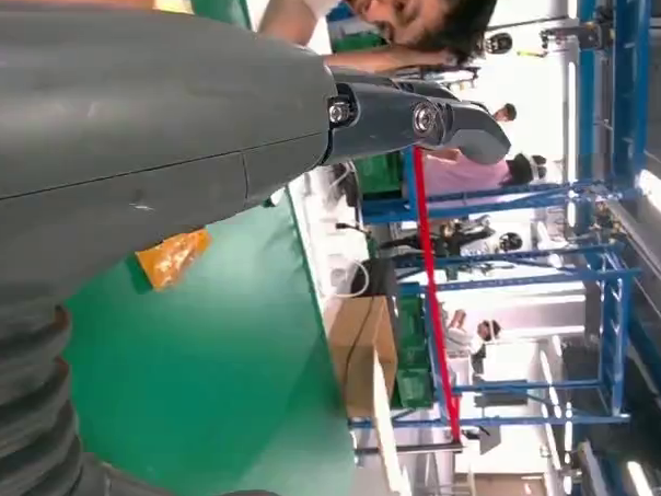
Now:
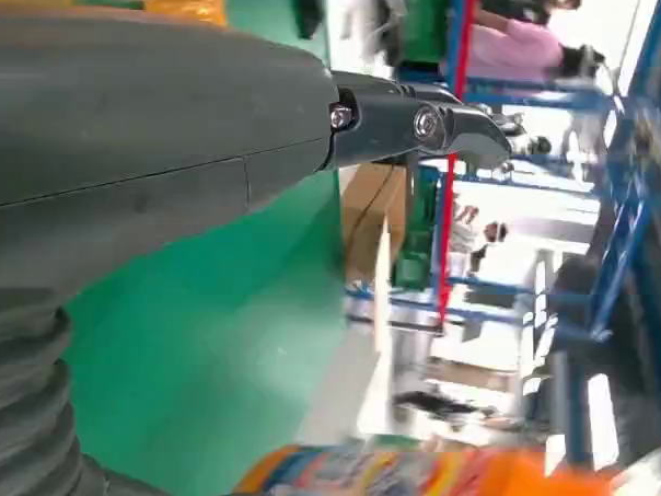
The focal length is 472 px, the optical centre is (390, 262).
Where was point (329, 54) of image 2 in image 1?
[296, 211]
